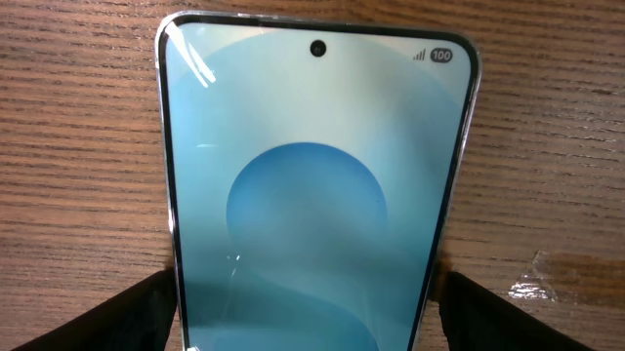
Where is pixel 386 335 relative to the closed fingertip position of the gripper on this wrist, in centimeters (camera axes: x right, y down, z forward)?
(2.4, 1.6, 0.2)

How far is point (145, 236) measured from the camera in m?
0.092

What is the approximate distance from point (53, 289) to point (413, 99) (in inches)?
4.76

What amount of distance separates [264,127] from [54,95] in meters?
0.055

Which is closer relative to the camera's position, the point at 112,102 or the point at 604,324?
the point at 112,102

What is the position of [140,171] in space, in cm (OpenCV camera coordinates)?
(-4.7, -0.1, 8.6)

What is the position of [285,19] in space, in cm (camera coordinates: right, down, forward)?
(-0.6, -3.6, 7.2)

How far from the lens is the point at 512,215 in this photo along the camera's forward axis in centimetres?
8.9

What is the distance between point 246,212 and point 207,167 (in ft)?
0.050

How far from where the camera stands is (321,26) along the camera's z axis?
0.070m

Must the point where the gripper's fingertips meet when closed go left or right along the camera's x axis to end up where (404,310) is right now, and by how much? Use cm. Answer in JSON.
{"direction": "right", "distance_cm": 2.8}

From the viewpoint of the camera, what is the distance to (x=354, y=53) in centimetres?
7.0

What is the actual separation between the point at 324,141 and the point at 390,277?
44 millimetres

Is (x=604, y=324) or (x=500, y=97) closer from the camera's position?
(x=500, y=97)

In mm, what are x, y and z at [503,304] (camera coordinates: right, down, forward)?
(44, 29, 72)

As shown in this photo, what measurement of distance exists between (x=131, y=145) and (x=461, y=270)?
0.100m

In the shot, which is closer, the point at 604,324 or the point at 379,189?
the point at 379,189

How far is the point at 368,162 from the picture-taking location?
78 millimetres

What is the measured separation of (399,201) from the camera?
82mm

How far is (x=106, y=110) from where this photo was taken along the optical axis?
0.264ft

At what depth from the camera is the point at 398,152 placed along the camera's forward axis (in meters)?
0.077

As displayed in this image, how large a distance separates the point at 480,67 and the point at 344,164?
0.040 meters

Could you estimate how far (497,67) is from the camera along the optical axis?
2.99 inches

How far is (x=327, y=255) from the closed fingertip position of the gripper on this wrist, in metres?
0.015
